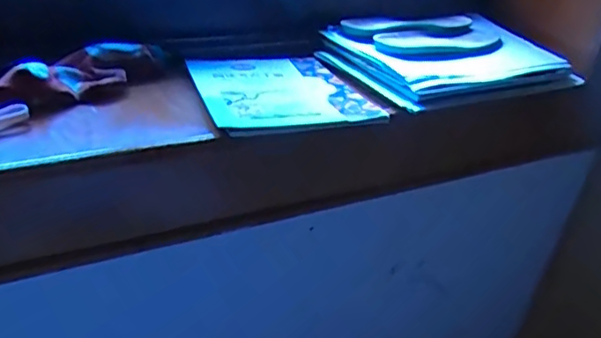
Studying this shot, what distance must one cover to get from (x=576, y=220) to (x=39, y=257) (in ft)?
2.796

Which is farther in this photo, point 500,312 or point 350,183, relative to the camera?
point 500,312

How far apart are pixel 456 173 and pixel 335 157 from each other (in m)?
0.224

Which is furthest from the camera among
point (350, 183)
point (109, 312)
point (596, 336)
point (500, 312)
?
point (500, 312)

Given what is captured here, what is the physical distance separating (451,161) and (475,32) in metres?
0.218

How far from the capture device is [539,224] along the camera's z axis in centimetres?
93.2

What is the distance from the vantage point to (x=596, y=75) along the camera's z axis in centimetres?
78.6

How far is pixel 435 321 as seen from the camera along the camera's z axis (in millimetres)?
961

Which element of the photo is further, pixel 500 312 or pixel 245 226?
pixel 500 312

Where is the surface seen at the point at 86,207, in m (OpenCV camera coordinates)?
(-0.199, 0.036, 0.517)

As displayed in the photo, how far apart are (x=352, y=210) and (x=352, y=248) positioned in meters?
0.075

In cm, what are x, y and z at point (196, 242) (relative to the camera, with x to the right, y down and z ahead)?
(-11.3, 8.0, 60.2)

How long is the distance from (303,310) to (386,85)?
33.6 cm

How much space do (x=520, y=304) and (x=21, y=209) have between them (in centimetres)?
89.8

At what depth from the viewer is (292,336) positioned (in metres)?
0.804

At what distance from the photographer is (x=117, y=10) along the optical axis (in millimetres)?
598

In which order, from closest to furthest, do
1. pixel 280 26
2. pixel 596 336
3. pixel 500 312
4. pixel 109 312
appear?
1. pixel 109 312
2. pixel 280 26
3. pixel 596 336
4. pixel 500 312

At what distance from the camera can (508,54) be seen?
77.9 cm

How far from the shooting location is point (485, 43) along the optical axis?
0.792 metres

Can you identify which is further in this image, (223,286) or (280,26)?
(280,26)

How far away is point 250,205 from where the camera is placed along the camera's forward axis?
60.7 centimetres

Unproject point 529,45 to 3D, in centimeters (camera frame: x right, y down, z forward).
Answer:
(33.5, -18.2, 81.2)

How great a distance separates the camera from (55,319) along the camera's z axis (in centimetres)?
56.0
